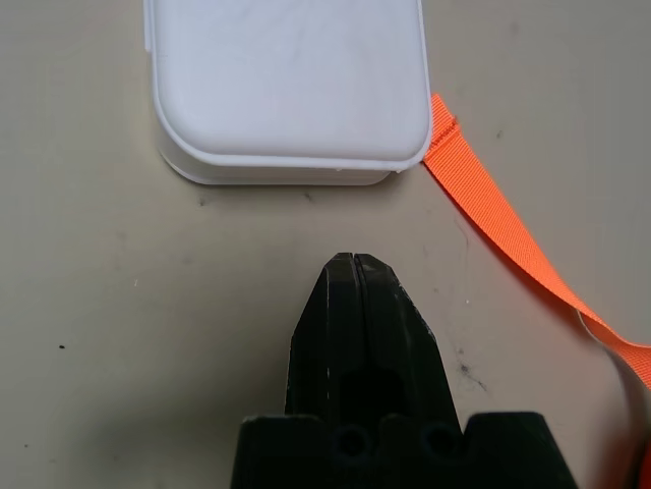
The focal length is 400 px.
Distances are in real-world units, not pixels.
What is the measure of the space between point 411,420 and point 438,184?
0.380 ft

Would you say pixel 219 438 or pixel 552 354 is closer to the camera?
pixel 219 438

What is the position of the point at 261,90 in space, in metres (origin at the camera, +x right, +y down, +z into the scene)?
(-0.016, -0.044, 0.114)

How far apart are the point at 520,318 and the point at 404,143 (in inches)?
3.82

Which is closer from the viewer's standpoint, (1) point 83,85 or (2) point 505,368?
(1) point 83,85

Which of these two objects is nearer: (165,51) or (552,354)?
(165,51)

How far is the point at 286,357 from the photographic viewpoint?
13.3 cm

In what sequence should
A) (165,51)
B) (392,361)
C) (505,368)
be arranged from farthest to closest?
(505,368), (165,51), (392,361)

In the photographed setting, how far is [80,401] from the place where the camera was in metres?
0.110

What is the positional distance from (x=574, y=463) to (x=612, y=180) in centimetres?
13.6

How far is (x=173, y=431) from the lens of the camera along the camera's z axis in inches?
4.65

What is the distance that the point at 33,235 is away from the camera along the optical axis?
10.9 centimetres

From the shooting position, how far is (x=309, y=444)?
0.061 m

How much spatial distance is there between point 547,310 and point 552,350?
1.8cm

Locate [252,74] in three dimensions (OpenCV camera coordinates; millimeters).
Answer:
(-19, -48, 113)

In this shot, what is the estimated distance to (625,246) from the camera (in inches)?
7.89

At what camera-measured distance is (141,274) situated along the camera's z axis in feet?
0.390

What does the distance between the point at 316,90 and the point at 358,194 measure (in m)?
0.043

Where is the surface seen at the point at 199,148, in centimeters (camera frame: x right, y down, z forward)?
(-3.2, -2.6, 10.8)

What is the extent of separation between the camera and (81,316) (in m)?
0.112

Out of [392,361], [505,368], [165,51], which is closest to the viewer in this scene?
[392,361]

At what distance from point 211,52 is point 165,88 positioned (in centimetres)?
1.6

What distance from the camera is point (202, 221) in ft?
0.416
